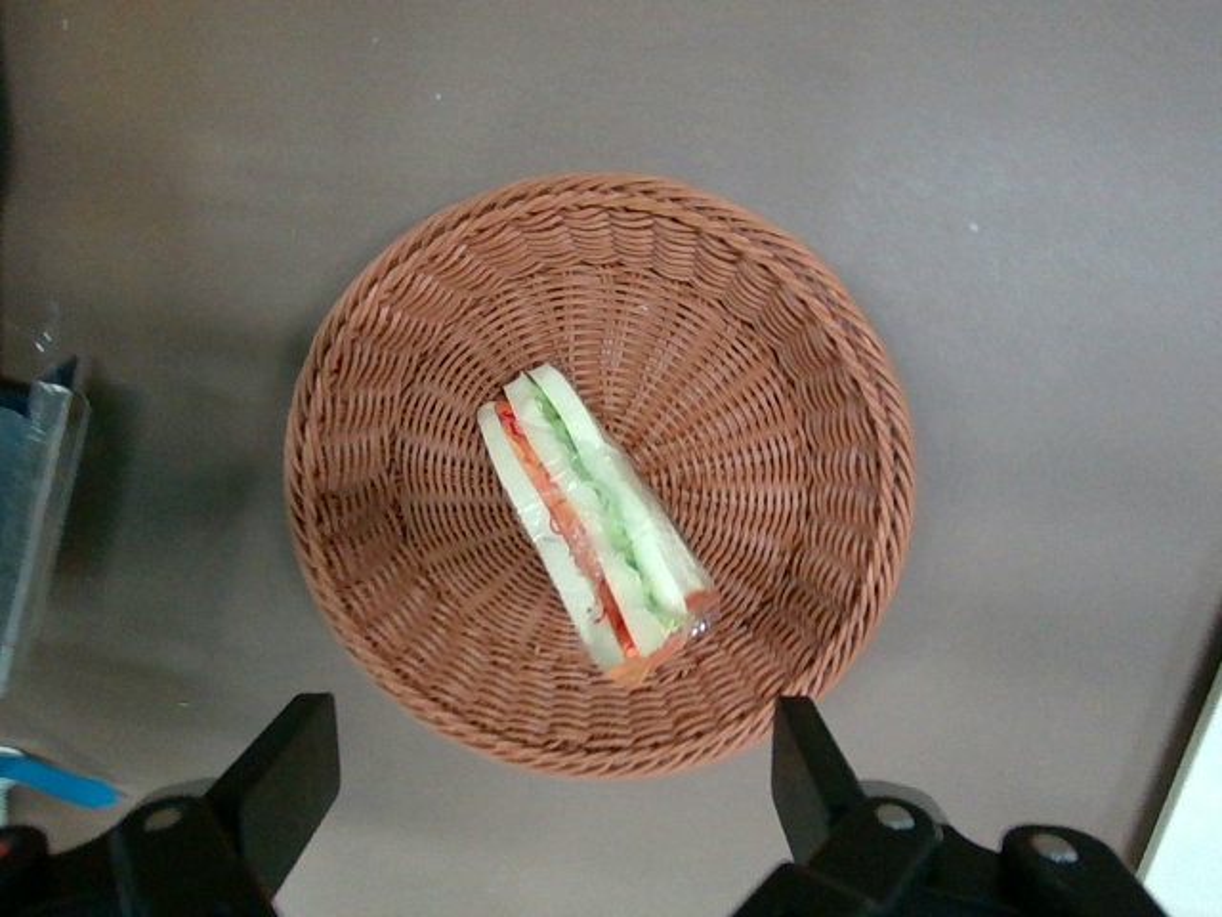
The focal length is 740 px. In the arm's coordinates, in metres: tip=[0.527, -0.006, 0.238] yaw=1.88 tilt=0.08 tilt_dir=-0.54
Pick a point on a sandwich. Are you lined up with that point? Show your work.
Sandwich: at (634, 591)
Going straight down, the gripper lands at: (605, 517)
Gap right in the picture ≈ 0.013 m
Gap up in the picture ≈ -0.023 m
Picture right, in the arm's axes = (cos(yaw), sin(yaw)) = (cos(1.88), sin(1.88)) = (-0.304, 0.953)
Picture up, in the arm's axes = (-sin(yaw), cos(yaw)) = (-0.953, -0.304)
Move = gap right × picture right + gap up × picture up = 0.013 × (-0.304, 0.953) + (-0.023) × (-0.953, -0.304) = (0.018, 0.019) m
Target = tip + move = (0.527, -0.006) + (0.018, 0.019) = (0.545, 0.013) m
Distance to move = √(0.018² + 0.019²) = 0.026 m
Lined up (within 0.02 m)? 0.026 ≥ 0.02, so no
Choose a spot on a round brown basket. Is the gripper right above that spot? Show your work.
Round brown basket: at (701, 333)
Going straight down, the gripper lands at: (605, 517)
Gap right in the picture ≈ 0.043 m
Gap up in the picture ≈ 0.072 m
Picture right, in the arm's axes = (cos(yaw), sin(yaw)) = (cos(1.88), sin(1.88)) = (-0.304, 0.953)
Picture up, in the arm's axes = (-sin(yaw), cos(yaw)) = (-0.953, -0.304)
Move = gap right × picture right + gap up × picture up = 0.043 × (-0.304, 0.953) + 0.072 × (-0.953, -0.304) = (-0.082, 0.019) m
Target = tip + move = (0.527, -0.006) + (-0.082, 0.019) = (0.445, 0.013) m
Distance to move = √((-0.082)² + 0.019²) = 0.084 m
Lined up (within 0.02 m)? 0.084 ≥ 0.02, so no
